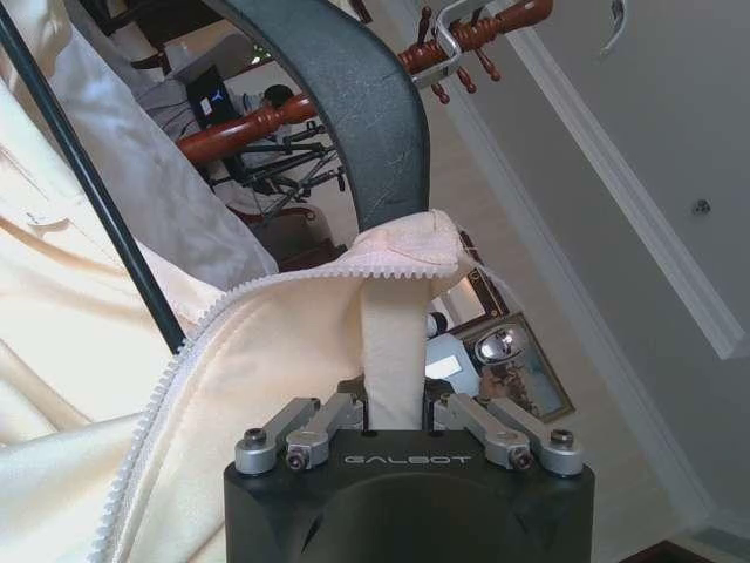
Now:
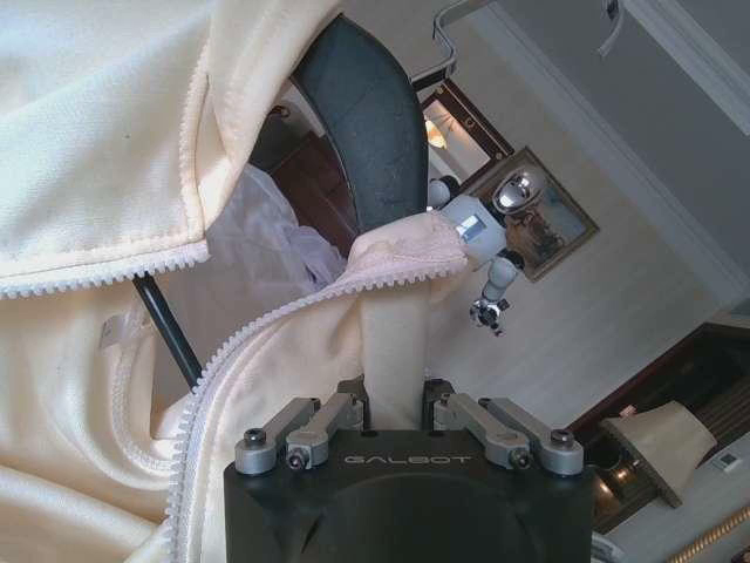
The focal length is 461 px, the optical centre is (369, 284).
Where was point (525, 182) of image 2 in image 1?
[509, 339]
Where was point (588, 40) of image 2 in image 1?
[594, 236]
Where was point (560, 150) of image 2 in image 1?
[552, 324]
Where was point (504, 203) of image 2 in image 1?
[485, 352]
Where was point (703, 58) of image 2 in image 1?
[689, 280]
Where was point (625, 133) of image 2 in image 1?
[613, 326]
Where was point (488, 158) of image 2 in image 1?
[483, 312]
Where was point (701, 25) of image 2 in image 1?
[689, 252]
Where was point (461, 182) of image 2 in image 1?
[451, 325]
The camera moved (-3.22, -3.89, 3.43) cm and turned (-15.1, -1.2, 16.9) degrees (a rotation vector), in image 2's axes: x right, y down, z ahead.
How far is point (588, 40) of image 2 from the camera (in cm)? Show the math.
In image 1: (594, 236)
Lens distortion: small
Without the rotation = (594, 236) rotated by (15.1, 1.2, -16.9) degrees = (581, 33)
Shift in x = 581 - 588 = -7 px, too small to triangulate
Depth ≈ 277.2 cm
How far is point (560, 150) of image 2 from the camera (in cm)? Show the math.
In image 1: (552, 324)
Lens distortion: small
Without the rotation = (552, 324) rotated by (15.1, 1.2, -16.9) degrees = (554, 144)
Shift in x = 554 - 560 = -6 px, too small to triangulate
Depth ≈ 332.3 cm
